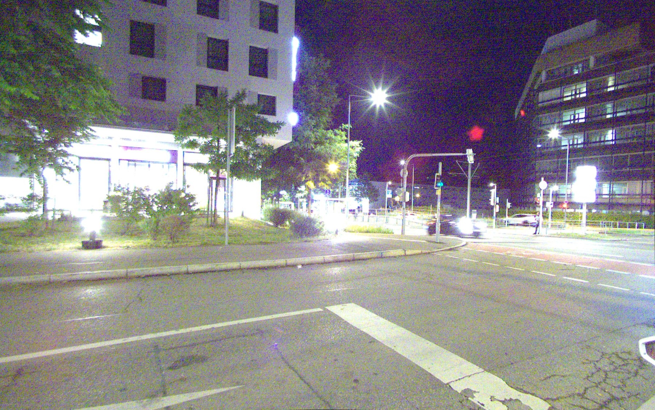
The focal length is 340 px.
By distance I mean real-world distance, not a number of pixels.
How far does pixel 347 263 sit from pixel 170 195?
6773mm

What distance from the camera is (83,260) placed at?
663cm

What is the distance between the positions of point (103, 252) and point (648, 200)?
61213mm

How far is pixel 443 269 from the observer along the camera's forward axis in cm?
786

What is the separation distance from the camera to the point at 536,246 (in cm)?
1341

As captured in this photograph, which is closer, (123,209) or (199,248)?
(199,248)

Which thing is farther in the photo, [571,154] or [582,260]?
[571,154]

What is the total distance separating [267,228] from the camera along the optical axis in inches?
551

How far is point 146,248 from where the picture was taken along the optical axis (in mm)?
8112

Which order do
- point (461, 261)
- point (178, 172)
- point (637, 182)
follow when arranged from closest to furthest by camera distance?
1. point (461, 261)
2. point (178, 172)
3. point (637, 182)

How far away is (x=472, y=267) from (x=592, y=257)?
5.32 meters

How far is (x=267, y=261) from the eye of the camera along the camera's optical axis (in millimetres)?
7754

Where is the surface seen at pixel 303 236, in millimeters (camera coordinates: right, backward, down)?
(-913, -11411, 944)

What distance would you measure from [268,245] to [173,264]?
308cm

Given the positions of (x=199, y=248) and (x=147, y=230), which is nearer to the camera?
(x=199, y=248)

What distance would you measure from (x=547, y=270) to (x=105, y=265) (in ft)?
31.6

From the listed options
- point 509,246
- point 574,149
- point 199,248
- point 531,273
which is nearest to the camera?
point 531,273

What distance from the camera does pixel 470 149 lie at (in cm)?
2514

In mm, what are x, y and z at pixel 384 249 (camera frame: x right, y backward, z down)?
(1651, -10190, 1213)

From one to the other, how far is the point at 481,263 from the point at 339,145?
25.3 m

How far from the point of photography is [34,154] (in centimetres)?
843

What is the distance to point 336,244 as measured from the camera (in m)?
10.4

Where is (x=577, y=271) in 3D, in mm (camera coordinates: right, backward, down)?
(5938, -8078, 1482)
